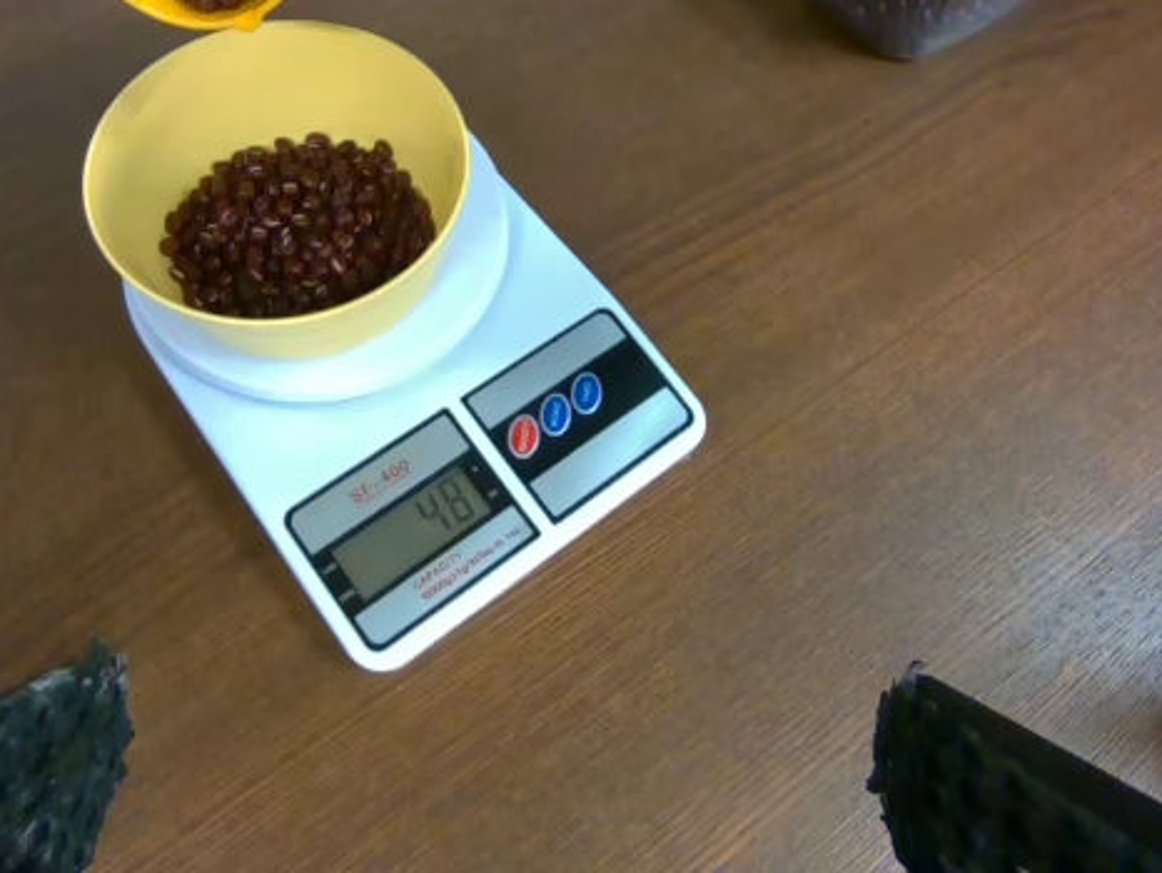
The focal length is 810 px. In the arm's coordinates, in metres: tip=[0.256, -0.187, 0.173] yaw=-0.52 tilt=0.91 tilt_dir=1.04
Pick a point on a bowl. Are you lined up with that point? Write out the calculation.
Bowl: pixel (290, 78)
Where the gripper would land if it went straight down: (497, 780)
Error right in the image ~ -0.079 m
Error up in the image ~ 0.225 m
Image right, in the arm's axes = (cos(yaw), sin(yaw)) = (cos(-0.52), sin(-0.52)) = (0.868, -0.497)
Image up, in the arm's axes = (-sin(yaw), cos(yaw)) = (0.497, 0.868)
Move = error right * image right + error up * image up = -0.079 * (0.868, -0.497) + 0.225 * (0.497, 0.868) = (0.043, 0.235) m
Goal = tip + move = (0.256, -0.187) + (0.043, 0.235) = (0.299, 0.048) m
Distance to move = sqrt(0.043**2 + 0.235**2) = 0.239 m
Lined up (within 0.02 m)? 0.239 >= 0.02, so no
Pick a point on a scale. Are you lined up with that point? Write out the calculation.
Scale: pixel (427, 452)
Where the gripper would land if it went straight down: (497, 780)
Error right in the image ~ -0.027 m
Error up in the image ~ 0.105 m
Image right, in the arm's axes = (cos(yaw), sin(yaw)) = (cos(-0.52), sin(-0.52)) = (0.868, -0.497)
Image up, in the arm's axes = (-sin(yaw), cos(yaw)) = (0.497, 0.868)
Move = error right * image right + error up * image up = -0.027 * (0.868, -0.497) + 0.105 * (0.497, 0.868) = (0.029, 0.105) m
Goal = tip + move = (0.256, -0.187) + (0.029, 0.105) = (0.285, -0.082) m
Distance to move = sqrt(0.029**2 + 0.105**2) = 0.109 m
Lined up (within 0.02 m)? 0.109 >= 0.02, so no
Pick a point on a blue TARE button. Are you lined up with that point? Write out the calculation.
Blue TARE button: pixel (589, 387)
Where the gripper would land if it went straight down: (497, 780)
Error right in the image ~ 0.031 m
Error up in the image ~ 0.133 m
Image right, in the arm's axes = (cos(yaw), sin(yaw)) = (cos(-0.52), sin(-0.52)) = (0.868, -0.497)
Image up, in the arm's axes = (-sin(yaw), cos(yaw)) = (0.497, 0.868)
Move = error right * image right + error up * image up = 0.031 * (0.868, -0.497) + 0.133 * (0.497, 0.868) = (0.093, 0.100) m
Goal = tip + move = (0.256, -0.187) + (0.093, 0.100) = (0.349, -0.087) m
Distance to move = sqrt(0.093**2 + 0.100**2) = 0.137 m
Lined up (within 0.02 m)? 0.137 >= 0.02, so no
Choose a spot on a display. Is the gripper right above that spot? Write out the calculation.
Display: pixel (445, 510)
Where the gripper would land if it went straight down: (497, 780)
Error right in the image ~ -0.020 m
Error up in the image ~ 0.084 m
Image right, in the arm's axes = (cos(yaw), sin(yaw)) = (cos(-0.52), sin(-0.52)) = (0.868, -0.497)
Image up, in the arm's axes = (-sin(yaw), cos(yaw)) = (0.497, 0.868)
Move = error right * image right + error up * image up = -0.020 * (0.868, -0.497) + 0.084 * (0.497, 0.868) = (0.024, 0.083) m
Goal = tip + move = (0.256, -0.187) + (0.024, 0.083) = (0.280, -0.104) m
Distance to move = sqrt(0.024**2 + 0.083**2) = 0.086 m
Lined up (within 0.02 m)? 0.086 >= 0.02, so no
